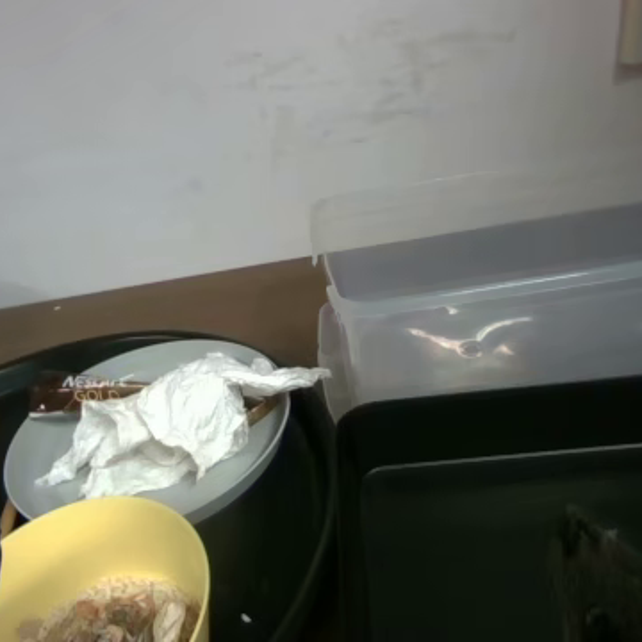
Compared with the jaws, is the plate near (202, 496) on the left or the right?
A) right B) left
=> B)
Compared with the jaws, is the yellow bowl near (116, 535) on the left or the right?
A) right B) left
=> B)
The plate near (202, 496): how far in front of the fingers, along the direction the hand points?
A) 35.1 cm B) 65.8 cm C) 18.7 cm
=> C)
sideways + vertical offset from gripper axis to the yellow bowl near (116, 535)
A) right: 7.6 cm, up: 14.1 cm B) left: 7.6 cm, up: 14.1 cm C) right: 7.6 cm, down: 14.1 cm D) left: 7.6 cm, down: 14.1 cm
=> D)
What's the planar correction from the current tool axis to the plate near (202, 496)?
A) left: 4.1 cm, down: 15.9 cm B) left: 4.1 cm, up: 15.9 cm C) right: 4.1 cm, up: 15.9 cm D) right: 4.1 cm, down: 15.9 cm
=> A)
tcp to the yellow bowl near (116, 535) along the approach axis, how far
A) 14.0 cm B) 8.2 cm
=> A)
